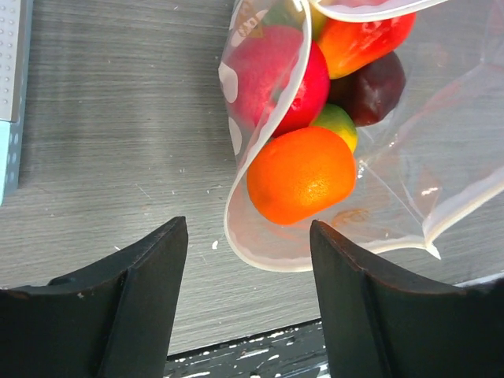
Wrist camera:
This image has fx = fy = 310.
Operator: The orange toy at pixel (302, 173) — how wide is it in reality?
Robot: 72 millimetres
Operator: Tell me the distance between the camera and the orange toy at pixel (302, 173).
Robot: 189 millimetres
